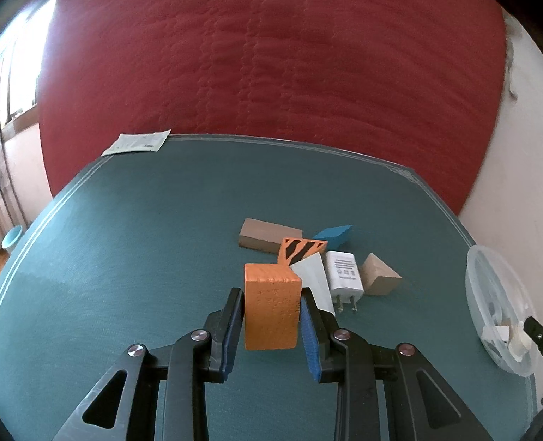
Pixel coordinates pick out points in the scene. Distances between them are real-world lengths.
Q1. If I drew a straight line from the point at (172, 291) to the point at (223, 211), how long would it be? A rough figure will do. Don't use digits.
A1. twelve centimetres

Q2. Pick the farther one: the point at (403, 96) or the point at (223, 211).
A2. the point at (403, 96)

Q3. How far does the point at (162, 292) lie from the point of view of this shot? A rough figure will do. Don't use digits.
A3. sixteen centimetres

Q4. How long would a straight line from the point at (378, 320) to the point at (403, 96) be? A rough figure will do. Don't use digits.
A4. sixty centimetres

Q5. Estimate the distance that separates the point at (217, 363) and the point at (274, 221). A rough figure will do. Don't use digits.
A5. twenty centimetres

